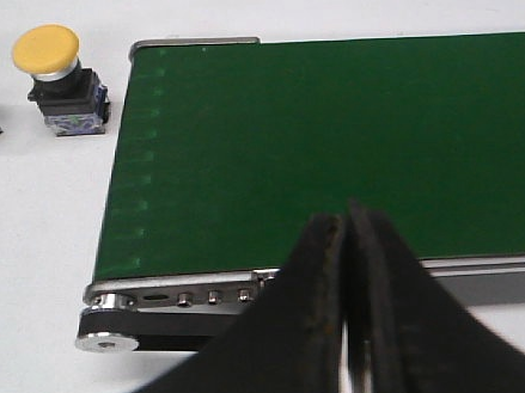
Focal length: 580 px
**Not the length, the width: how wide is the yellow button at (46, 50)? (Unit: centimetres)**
roughly 3.7 cm

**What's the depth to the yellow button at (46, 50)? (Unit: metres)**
Roughly 0.355 m.

